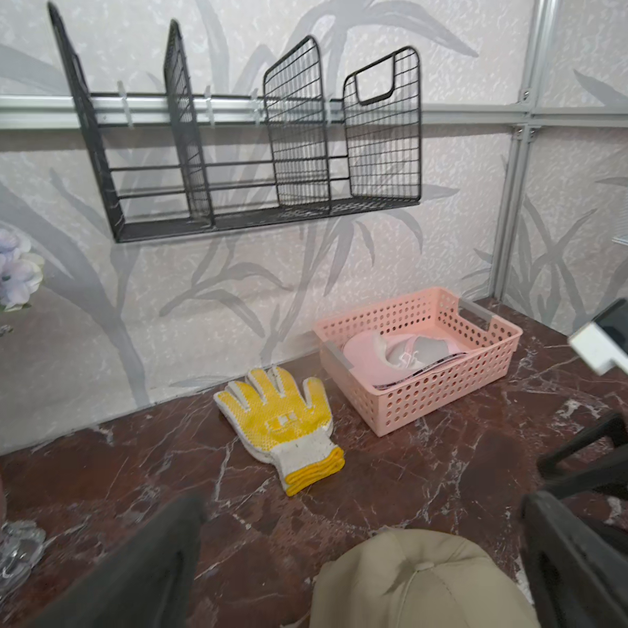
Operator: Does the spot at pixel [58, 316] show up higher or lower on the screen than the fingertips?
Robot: higher
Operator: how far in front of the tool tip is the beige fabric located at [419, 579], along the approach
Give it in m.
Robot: ~0.076 m
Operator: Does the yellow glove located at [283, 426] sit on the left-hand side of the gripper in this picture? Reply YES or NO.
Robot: YES
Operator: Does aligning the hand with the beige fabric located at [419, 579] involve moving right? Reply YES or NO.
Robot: YES
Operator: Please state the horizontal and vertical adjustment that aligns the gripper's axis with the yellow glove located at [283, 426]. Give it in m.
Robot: 0.107 m to the left / 0.271 m down
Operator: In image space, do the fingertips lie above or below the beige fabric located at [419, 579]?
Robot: above
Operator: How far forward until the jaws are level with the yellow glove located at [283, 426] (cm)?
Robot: ~31.4 cm
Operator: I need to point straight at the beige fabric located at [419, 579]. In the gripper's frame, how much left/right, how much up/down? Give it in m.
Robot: 0.041 m to the right / 0.173 m down
